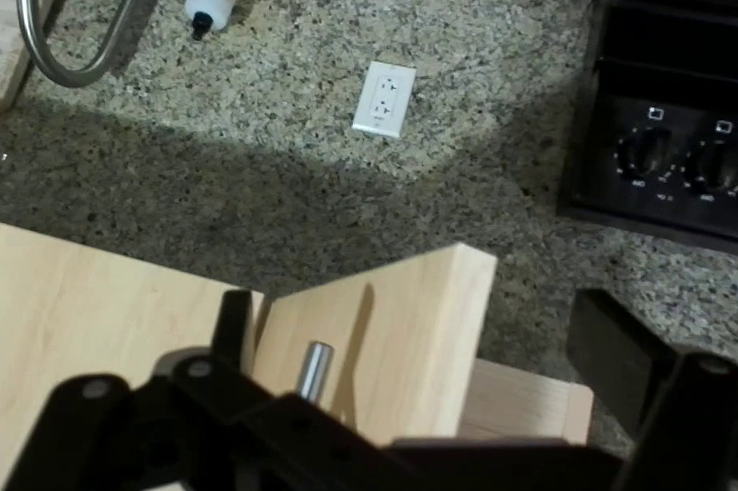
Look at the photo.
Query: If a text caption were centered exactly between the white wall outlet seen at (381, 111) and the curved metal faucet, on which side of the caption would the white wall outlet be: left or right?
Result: right
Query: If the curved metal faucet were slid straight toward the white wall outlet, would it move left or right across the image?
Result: right
